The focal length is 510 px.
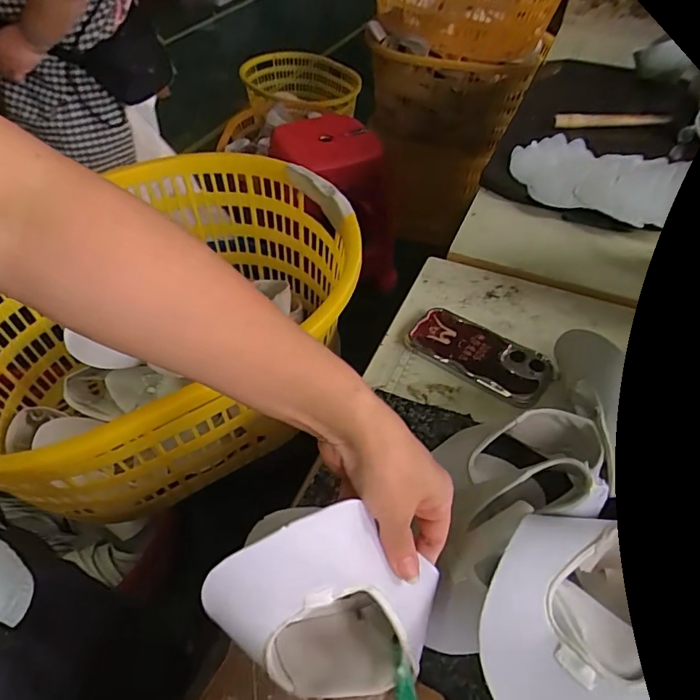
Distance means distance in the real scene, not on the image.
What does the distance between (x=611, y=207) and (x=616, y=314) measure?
0.614 ft

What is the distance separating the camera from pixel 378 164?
1.51m

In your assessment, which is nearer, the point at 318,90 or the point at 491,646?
the point at 491,646

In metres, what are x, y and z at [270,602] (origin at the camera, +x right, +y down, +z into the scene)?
(-0.046, 0.145, 0.292)

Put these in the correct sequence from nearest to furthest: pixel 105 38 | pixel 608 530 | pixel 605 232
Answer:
pixel 608 530
pixel 605 232
pixel 105 38

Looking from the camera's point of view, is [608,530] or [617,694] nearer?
[617,694]

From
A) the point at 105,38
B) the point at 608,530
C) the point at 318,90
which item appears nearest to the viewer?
the point at 608,530

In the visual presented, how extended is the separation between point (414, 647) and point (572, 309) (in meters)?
0.48

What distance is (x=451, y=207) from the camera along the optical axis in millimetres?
1676

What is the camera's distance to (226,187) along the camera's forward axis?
0.84 metres

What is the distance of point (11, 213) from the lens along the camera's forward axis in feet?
0.74

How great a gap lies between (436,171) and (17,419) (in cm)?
132.3

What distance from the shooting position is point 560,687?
0.31 m

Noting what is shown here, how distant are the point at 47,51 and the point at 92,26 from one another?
10.1 cm

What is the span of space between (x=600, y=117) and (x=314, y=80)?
1796 millimetres

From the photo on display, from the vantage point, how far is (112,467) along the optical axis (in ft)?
1.89

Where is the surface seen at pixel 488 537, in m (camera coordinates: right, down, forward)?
(0.106, 0.144, 0.390)

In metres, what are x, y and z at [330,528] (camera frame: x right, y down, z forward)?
(-0.011, 0.102, 0.290)

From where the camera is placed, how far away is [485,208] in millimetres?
806

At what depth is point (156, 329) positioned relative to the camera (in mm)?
266

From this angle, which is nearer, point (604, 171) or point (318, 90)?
point (604, 171)

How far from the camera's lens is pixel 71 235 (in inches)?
9.44

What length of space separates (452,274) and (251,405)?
0.48 metres
